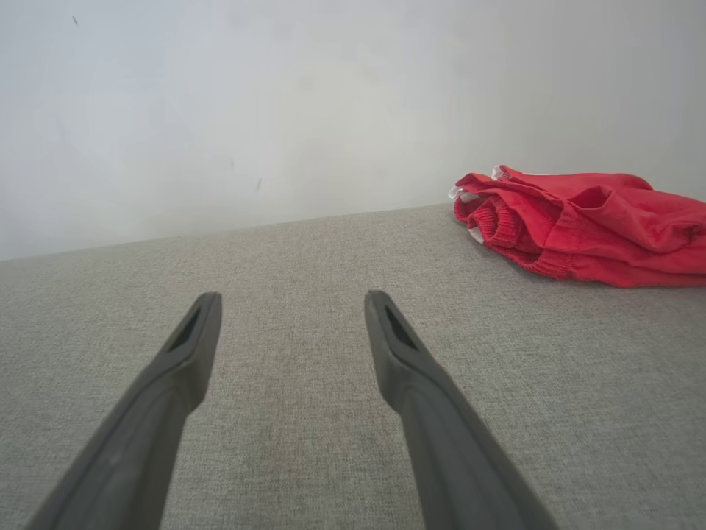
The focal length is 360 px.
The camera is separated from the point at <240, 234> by 36.8 cm.
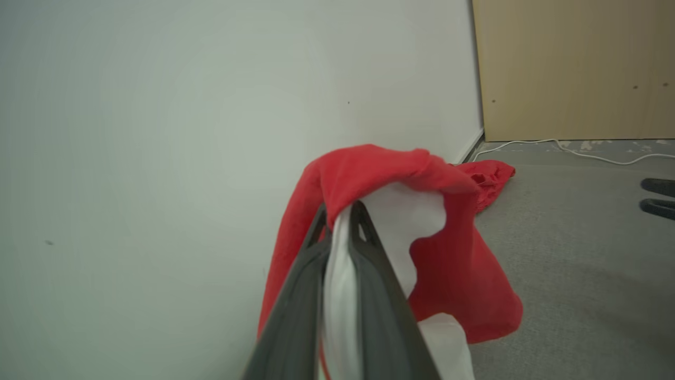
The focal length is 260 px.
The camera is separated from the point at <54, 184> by 28.2 cm.
